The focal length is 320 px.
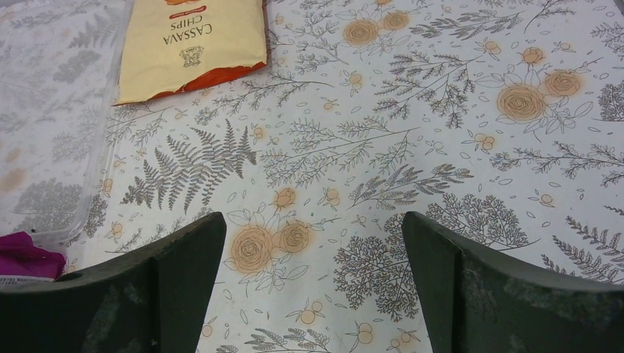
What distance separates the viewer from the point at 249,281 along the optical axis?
11.00 inches

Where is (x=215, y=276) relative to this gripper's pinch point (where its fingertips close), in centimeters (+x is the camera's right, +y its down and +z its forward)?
(-4.2, 2.3, -1.5)

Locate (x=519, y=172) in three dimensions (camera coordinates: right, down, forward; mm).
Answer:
(172, -6, 265)

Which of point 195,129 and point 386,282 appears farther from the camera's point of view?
point 195,129

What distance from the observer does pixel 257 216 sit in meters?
0.301

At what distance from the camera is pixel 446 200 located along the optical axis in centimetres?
27.0

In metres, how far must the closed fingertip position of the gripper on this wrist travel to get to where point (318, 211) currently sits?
0.142

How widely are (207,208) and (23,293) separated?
274 mm

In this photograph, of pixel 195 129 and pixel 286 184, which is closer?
pixel 286 184

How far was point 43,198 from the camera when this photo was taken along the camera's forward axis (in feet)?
1.201

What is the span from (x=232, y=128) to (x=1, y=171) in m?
0.314

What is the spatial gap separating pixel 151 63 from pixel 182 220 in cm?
21.2

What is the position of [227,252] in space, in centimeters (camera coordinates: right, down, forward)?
(-8.1, 6.7, 29.4)

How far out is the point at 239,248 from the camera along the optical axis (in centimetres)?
29.3

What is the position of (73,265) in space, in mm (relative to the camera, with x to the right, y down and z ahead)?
(-248, 88, 323)

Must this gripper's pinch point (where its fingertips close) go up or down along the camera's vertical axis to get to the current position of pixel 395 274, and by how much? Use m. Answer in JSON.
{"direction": "down", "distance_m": 0.058}

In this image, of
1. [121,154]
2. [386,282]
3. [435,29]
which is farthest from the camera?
[121,154]

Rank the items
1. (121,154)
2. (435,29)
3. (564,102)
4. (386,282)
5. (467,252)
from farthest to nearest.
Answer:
1. (121,154)
2. (435,29)
3. (564,102)
4. (386,282)
5. (467,252)

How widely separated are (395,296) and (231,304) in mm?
139

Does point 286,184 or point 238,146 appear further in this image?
point 238,146

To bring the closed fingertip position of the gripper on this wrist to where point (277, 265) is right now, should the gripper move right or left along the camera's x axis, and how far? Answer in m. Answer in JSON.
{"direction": "left", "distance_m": 0.032}

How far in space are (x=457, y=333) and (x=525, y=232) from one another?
0.641 ft

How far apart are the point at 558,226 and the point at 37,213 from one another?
519 mm

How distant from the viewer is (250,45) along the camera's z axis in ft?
1.191

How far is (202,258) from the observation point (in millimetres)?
122

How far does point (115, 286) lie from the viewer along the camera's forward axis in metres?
0.070

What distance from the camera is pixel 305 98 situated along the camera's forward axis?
34.2 cm
